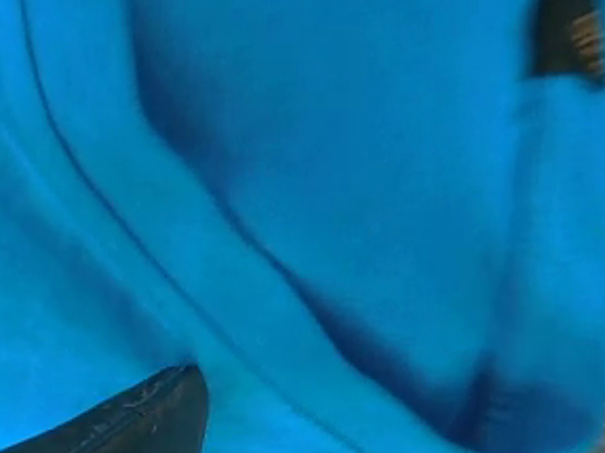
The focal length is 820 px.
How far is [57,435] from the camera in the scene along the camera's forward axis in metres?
0.110

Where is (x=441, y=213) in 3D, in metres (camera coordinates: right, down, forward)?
(0.023, -0.002, 0.134)

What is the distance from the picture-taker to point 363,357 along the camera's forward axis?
141 millimetres

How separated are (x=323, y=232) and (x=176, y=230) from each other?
0.023 metres

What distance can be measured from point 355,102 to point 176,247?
0.118 feet

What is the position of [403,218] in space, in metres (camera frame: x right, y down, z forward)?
(0.017, -0.001, 0.134)

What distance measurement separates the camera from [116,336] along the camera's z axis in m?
0.141

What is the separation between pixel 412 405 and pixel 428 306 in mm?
19

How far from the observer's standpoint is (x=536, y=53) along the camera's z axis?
0.413 ft

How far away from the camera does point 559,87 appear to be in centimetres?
12.8

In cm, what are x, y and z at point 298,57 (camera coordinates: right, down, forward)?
(0.0, -2.5, 12.5)

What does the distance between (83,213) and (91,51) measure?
0.082 feet

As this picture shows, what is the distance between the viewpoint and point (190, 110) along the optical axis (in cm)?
12.7

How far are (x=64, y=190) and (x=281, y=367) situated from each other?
0.044 metres

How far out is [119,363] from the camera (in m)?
0.144

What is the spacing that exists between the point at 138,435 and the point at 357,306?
0.041 metres

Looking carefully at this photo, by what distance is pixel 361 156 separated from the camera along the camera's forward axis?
131 millimetres

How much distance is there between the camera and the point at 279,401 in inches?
5.64
